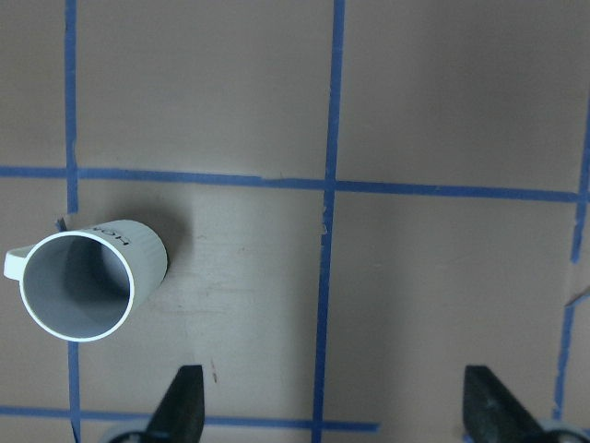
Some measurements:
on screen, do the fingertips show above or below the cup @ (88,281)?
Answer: below
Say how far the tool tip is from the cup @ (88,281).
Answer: 31.3 cm
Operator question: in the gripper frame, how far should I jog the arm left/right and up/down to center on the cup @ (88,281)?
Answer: left 20.7 cm / down 2.3 cm
